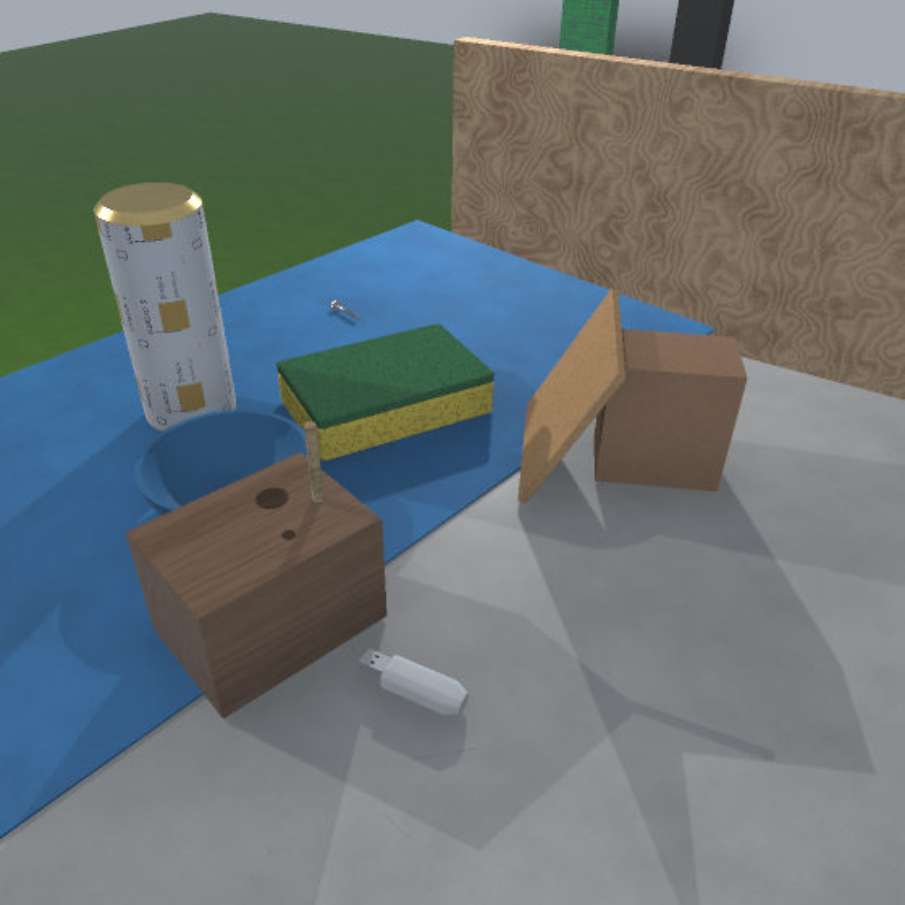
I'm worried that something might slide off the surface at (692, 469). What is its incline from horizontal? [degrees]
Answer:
90
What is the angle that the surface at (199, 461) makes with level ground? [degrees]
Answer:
48
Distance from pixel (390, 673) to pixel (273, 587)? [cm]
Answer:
6
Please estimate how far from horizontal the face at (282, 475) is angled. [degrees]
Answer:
0
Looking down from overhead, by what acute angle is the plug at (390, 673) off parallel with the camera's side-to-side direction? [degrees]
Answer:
27
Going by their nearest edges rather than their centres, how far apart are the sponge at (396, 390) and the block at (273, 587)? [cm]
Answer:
7
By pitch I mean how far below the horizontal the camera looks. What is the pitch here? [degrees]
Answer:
37
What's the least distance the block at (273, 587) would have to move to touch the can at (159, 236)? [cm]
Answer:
12
